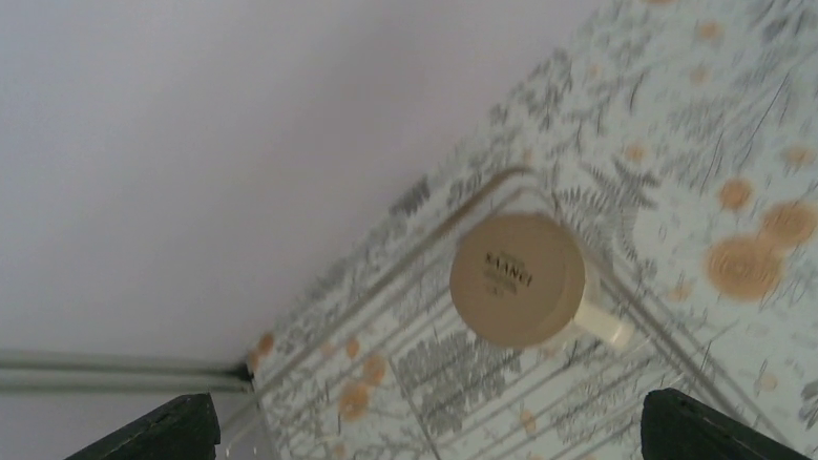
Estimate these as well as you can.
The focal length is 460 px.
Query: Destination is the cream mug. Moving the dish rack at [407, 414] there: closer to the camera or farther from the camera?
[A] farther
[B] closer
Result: B
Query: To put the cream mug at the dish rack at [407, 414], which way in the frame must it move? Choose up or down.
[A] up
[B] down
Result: B
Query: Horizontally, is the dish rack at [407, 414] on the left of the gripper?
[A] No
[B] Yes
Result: B
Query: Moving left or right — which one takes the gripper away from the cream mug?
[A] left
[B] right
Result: A
